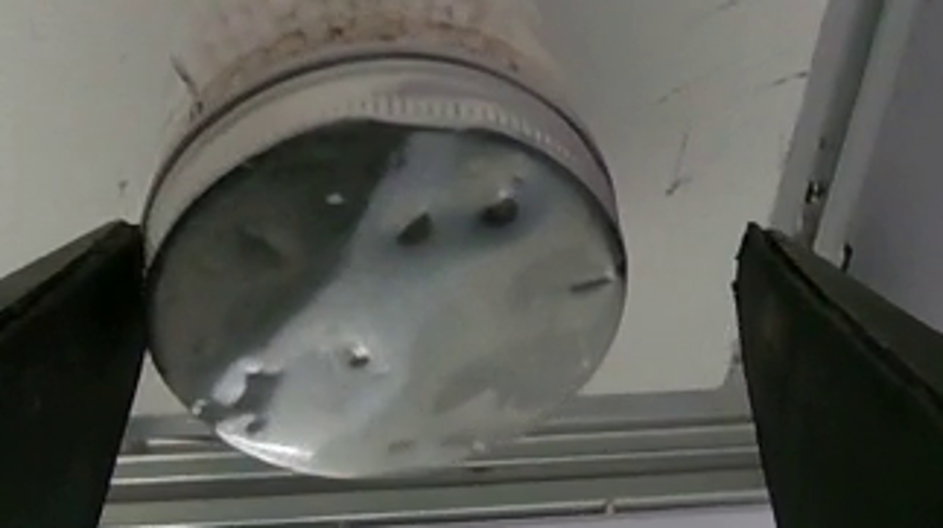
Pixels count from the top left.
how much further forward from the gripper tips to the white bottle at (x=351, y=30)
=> 15 mm.
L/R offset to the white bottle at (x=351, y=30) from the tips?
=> 11 mm to the left.
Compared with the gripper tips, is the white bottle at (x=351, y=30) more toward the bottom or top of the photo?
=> Top.
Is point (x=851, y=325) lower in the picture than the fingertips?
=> Yes.
